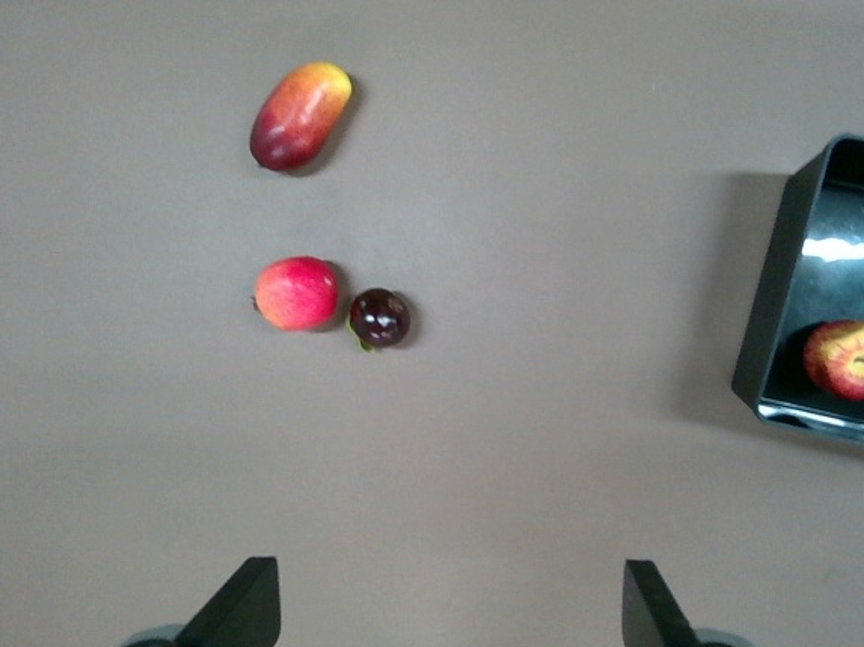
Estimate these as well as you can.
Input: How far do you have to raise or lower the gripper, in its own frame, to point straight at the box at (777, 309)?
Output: Up by 8.3 centimeters.
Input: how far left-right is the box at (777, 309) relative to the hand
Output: Right by 25.8 centimeters.
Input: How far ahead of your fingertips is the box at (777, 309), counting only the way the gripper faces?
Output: 34.2 centimeters.
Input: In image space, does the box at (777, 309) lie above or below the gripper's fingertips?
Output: Above.
